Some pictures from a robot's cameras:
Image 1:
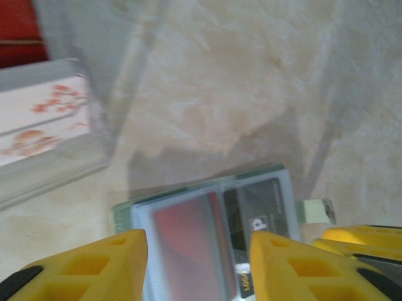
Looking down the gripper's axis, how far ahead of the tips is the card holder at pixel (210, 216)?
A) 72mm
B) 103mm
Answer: A
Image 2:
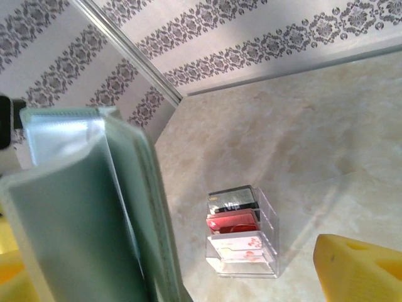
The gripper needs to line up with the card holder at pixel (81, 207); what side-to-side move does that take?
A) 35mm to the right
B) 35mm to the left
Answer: B
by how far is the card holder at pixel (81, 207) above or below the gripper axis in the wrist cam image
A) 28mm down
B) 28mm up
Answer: B
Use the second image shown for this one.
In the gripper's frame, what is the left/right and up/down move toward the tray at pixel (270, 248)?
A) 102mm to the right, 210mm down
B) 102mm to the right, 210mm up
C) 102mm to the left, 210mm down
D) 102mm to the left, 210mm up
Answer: A
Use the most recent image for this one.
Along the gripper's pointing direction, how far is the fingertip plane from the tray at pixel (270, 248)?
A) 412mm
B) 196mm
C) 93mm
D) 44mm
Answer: B
